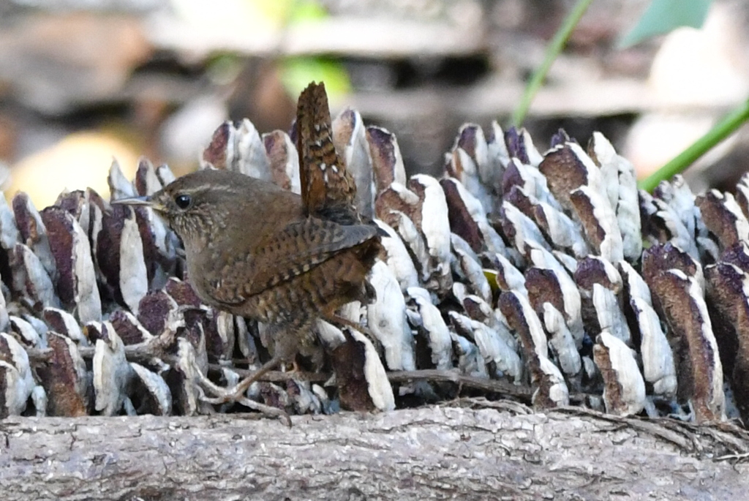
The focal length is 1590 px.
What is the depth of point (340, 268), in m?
0.41
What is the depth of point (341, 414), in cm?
34.0
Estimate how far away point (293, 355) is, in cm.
35.6
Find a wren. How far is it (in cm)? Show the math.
Position in the image: (276, 239)
Opposite edges: (238, 398), (311, 84)
Size in pixels = √((311 - 238)² + (398 - 84)²) = 322 px
Actual size ≈ 8.3 cm
Distance from the camera = focal length × actual size / size in pixels = 1590 × 8.3 / 322 = 41.0 cm
